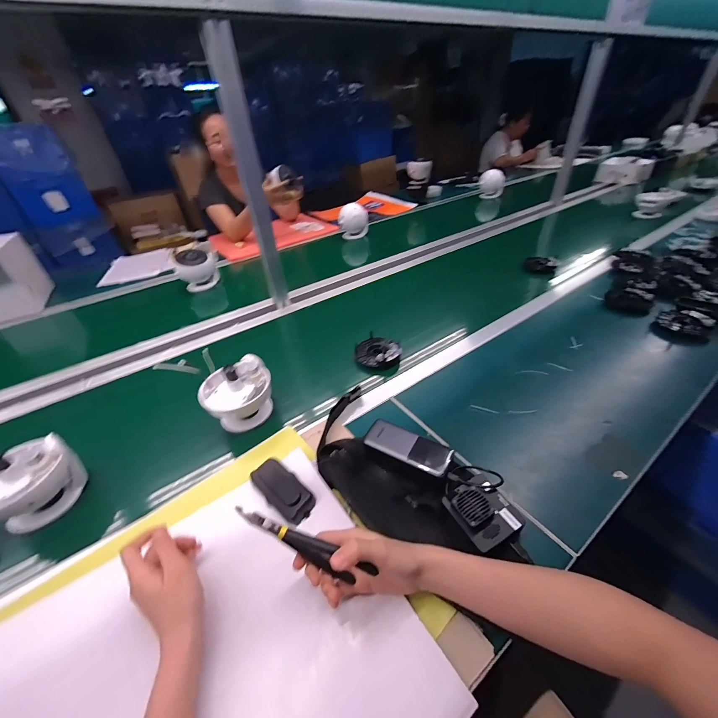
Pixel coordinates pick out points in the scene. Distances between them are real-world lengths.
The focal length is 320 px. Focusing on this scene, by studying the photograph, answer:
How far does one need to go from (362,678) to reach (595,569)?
1.127 metres

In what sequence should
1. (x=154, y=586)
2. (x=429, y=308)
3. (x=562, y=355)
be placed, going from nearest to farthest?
1. (x=154, y=586)
2. (x=562, y=355)
3. (x=429, y=308)

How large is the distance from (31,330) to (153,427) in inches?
33.93

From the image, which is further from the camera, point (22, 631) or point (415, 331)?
point (415, 331)

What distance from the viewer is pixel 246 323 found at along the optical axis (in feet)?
2.857

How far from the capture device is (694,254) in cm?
102.3

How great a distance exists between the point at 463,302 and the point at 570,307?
116.5 centimetres

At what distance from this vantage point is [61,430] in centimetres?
54.2

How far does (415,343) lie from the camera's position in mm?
2198

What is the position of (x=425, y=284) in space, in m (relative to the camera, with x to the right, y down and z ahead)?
(0.431, -0.483, 2.038)

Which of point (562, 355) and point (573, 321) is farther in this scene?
point (573, 321)

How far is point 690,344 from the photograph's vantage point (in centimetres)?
67.8

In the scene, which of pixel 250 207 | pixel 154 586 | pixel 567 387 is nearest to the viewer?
pixel 154 586

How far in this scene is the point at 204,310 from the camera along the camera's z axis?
1.133m

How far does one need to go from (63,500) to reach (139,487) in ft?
0.402

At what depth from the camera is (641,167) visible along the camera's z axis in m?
1.728

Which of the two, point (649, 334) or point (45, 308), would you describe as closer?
point (649, 334)

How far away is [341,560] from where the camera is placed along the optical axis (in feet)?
0.976

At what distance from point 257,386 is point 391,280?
166.8cm

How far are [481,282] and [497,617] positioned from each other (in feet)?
5.945

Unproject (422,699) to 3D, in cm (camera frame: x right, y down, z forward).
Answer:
(6.1, 32.7, 30.3)

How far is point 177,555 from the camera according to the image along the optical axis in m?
0.353

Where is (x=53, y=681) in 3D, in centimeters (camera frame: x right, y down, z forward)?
(-34.4, 36.4, 35.7)
